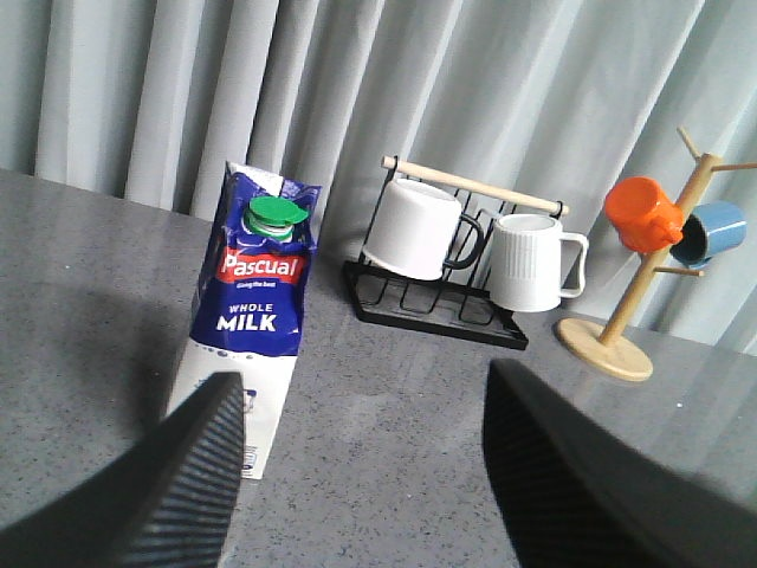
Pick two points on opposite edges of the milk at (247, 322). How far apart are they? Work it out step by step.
Real size ≈ 6.8 cm
Edges: (193, 308), (302, 337)
Apparent size = √((302 − 193)² + (337 − 308)²) = 113 px
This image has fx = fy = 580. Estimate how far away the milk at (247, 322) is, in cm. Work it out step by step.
Depth = focal length × real size / apparent size = 580 × 6.8 / 113 = 34.9 cm
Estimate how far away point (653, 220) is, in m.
0.70
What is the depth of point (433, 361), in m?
0.64
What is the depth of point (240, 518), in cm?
37.4
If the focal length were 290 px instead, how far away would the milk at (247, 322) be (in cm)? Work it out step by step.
Depth = focal length × real size / apparent size = 290 × 6.8 / 113 = 17.5 cm
